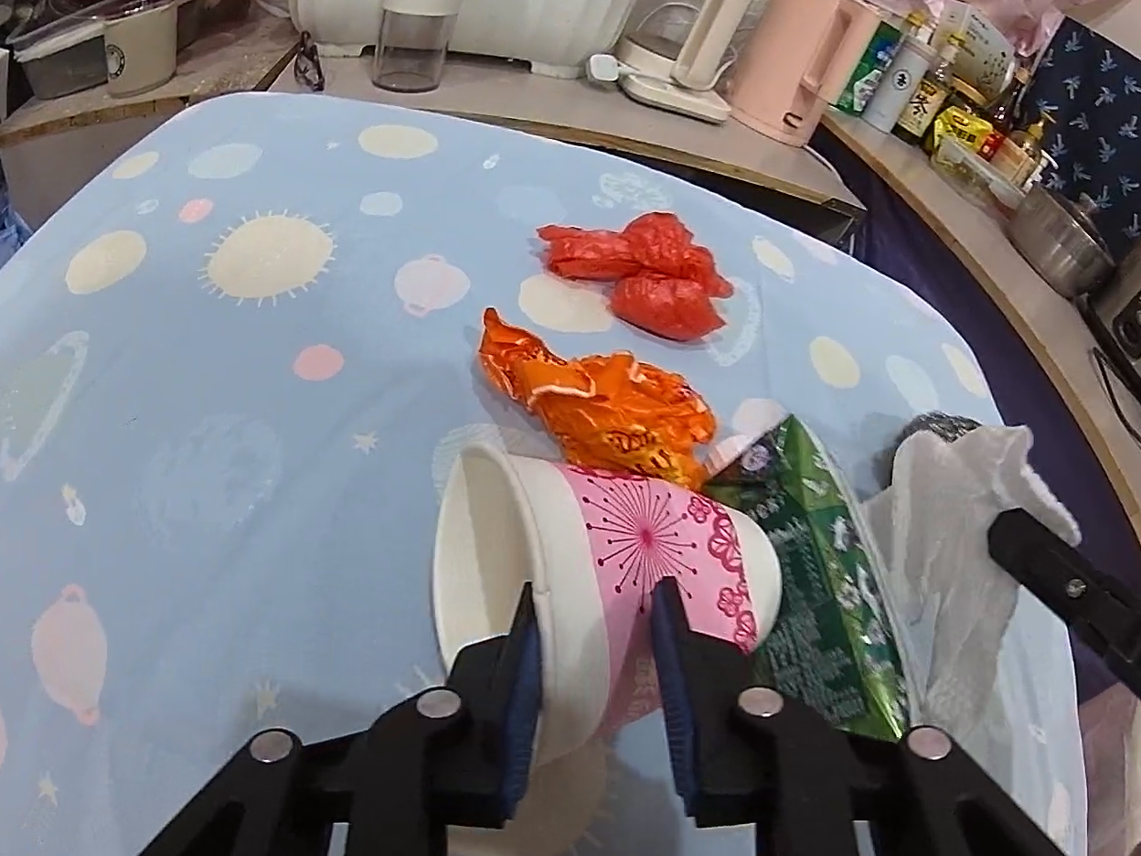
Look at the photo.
### In terms of width, is the red plastic bag at (675,308) smaller than 4.6 cm?
[A] No [B] Yes
B

### Considering the location of the red plastic bag at (675,308), what displacement along the camera's left/right, up/down and forward/back would the pink kettle at (806,48) need to reach it?
[A] 22.9 cm right, 44.6 cm down and 29.6 cm back [B] 22.9 cm right, 44.6 cm up and 29.6 cm back [C] 22.9 cm left, 44.6 cm down and 29.6 cm back [D] 22.9 cm left, 44.6 cm up and 29.6 cm back
C

